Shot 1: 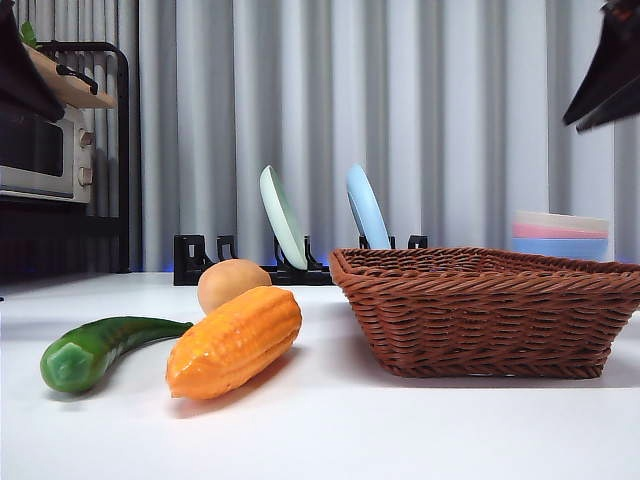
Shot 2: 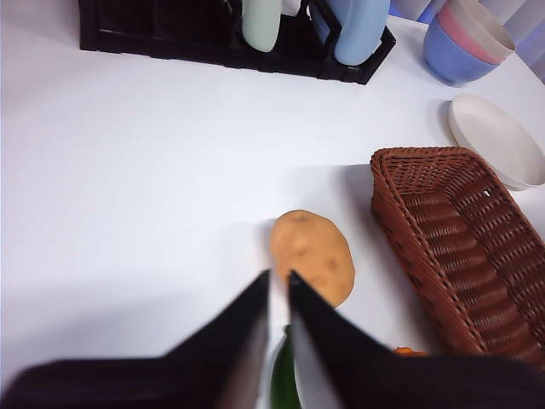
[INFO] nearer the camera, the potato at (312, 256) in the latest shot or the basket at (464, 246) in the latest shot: The potato
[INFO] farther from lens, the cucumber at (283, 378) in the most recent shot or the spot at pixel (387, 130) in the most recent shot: The spot at pixel (387, 130) in the most recent shot
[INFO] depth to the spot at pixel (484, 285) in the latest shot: 41.5 centimetres
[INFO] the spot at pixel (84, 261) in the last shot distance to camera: 29.8 centimetres
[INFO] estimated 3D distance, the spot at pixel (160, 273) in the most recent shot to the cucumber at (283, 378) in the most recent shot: 12.7 centimetres
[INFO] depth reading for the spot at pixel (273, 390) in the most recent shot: 29.3 centimetres
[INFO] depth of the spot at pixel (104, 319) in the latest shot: 28.1 centimetres
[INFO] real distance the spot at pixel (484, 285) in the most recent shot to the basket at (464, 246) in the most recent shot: 4.8 centimetres
